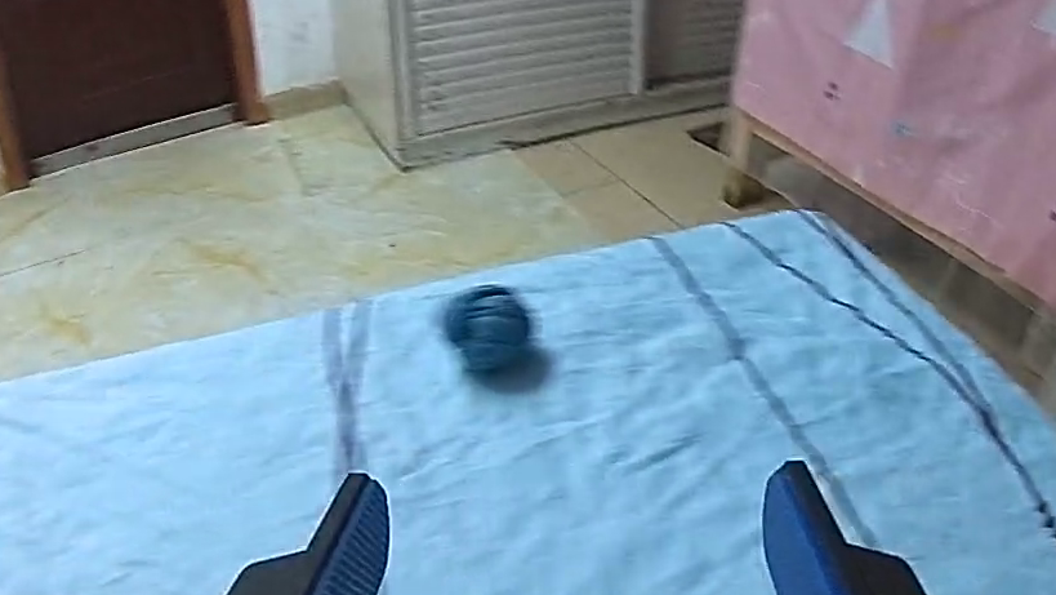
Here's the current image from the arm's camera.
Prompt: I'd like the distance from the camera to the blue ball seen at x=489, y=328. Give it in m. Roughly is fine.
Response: 0.31 m from the camera.

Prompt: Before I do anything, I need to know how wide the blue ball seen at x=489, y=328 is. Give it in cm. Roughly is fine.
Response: I'd estimate 3 cm.

